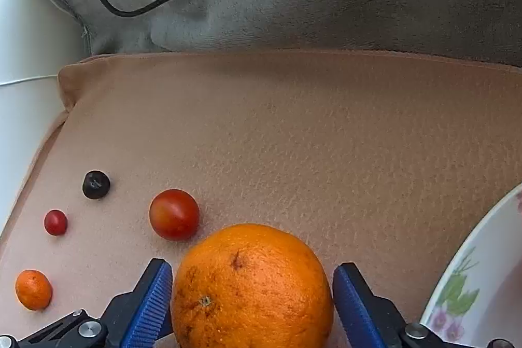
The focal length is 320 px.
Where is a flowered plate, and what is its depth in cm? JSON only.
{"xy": [470, 273], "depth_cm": 9.5}
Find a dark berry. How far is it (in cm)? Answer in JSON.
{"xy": [96, 185], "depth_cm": 25.0}
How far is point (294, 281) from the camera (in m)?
0.108
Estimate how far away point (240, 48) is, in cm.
22.2
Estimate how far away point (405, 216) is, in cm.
14.0
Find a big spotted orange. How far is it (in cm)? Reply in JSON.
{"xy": [251, 308], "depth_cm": 10.3}
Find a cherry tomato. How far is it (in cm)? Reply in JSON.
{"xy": [173, 214], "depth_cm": 18.2}
